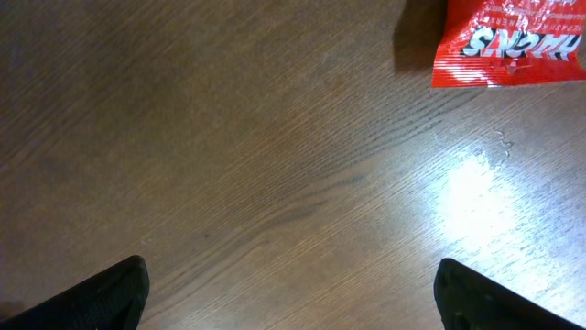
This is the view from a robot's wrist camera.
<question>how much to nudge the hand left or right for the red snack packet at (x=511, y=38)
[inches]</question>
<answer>5.7 in right.</answer>
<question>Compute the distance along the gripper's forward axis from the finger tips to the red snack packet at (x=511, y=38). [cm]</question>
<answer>14.2 cm.</answer>
